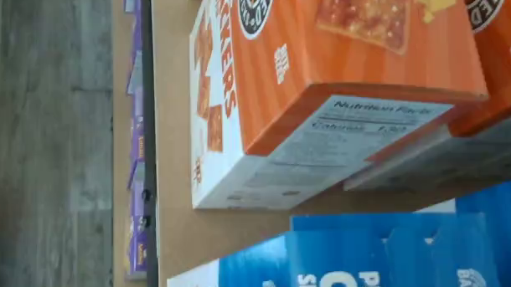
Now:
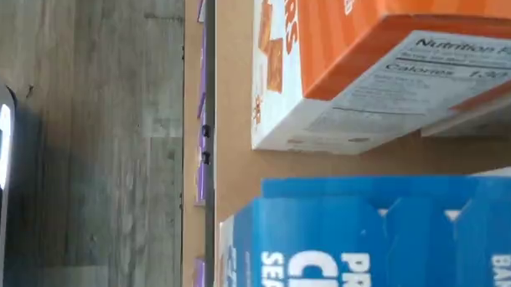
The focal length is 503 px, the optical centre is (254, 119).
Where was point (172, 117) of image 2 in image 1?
[101, 189]
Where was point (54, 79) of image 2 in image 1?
out of view
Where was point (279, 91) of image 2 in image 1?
[220, 151]
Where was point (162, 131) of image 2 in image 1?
[90, 205]
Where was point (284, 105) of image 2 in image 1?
[225, 162]
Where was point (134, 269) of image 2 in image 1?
out of view
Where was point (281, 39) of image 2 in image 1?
[220, 105]
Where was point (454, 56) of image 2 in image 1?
[363, 115]
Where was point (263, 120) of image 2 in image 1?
[204, 180]
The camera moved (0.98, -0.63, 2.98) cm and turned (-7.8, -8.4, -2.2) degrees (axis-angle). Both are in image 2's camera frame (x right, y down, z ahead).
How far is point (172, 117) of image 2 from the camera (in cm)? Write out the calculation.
Same point in image 1: (101, 189)
Lens distortion: small
Without the rotation = (101, 189) rotated by (7.8, 8.4, 2.2) degrees = (179, 115)
Shift in x = 179 − 172 = 7 px, too small to triangulate
Depth ≈ 105.9 cm
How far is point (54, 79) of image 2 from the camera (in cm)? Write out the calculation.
Same point in image 1: out of view, so can't triangulate
Depth ≈ 103.5 cm
